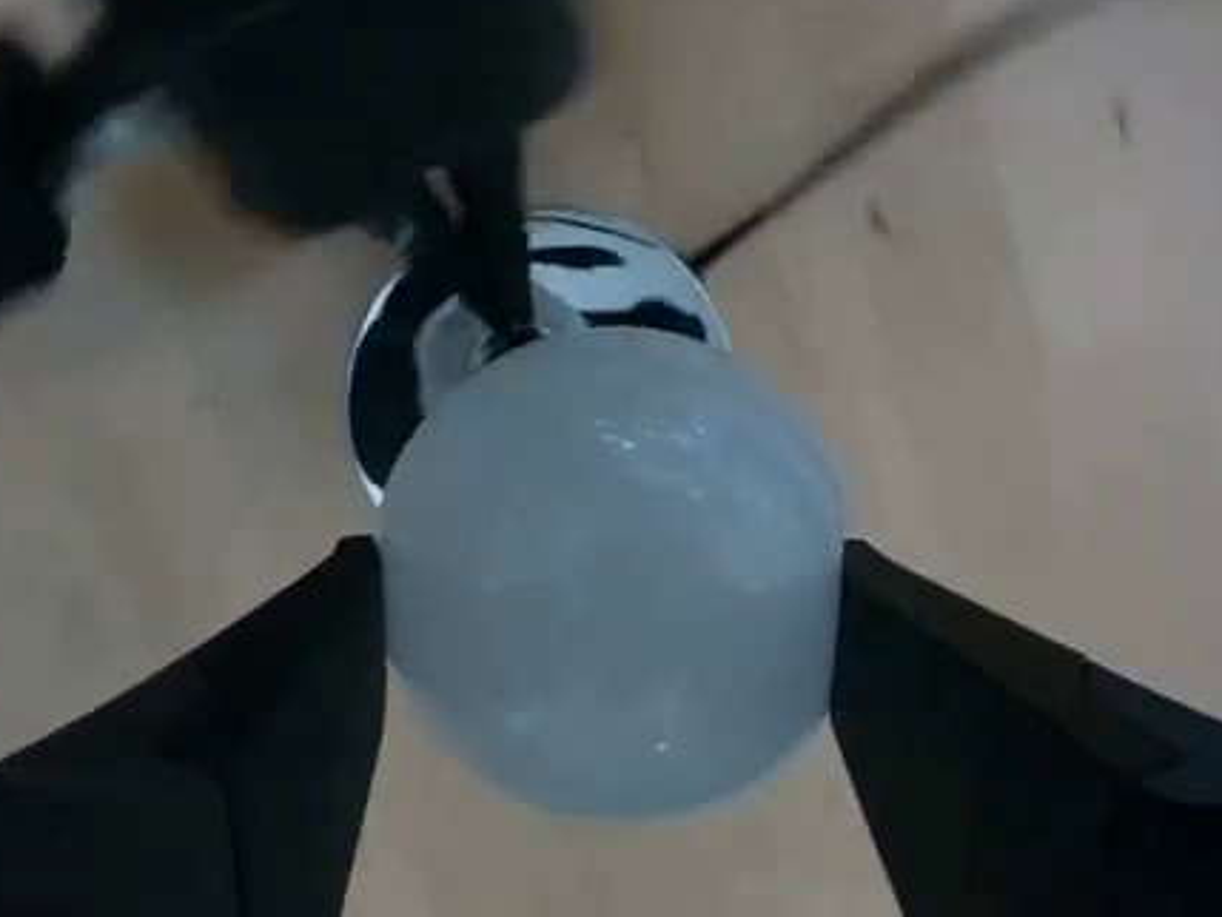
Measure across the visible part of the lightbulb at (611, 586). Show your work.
Physical span: about 5.2 cm
Edge pixels: (611, 331), (611, 813)
Span in pixels = 813 - 331 = 482 px
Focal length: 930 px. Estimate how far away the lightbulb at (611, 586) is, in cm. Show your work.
Distance = focal length * physical span / span in pixels = 930 * 5.2 / 482 = 10.0 cm
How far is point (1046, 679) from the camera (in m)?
0.070
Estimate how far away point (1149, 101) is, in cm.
23.9
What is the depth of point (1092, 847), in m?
0.060
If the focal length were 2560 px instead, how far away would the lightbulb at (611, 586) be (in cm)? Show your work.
Distance = focal length * physical span / span in pixels = 2560 * 5.2 / 482 = 27.6 cm
